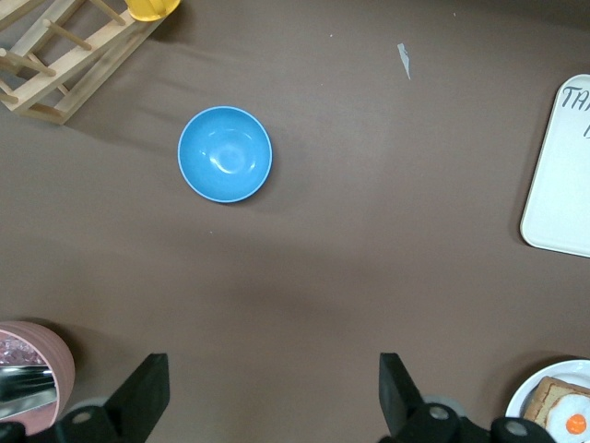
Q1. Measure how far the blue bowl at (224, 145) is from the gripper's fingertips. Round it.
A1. ~0.43 metres

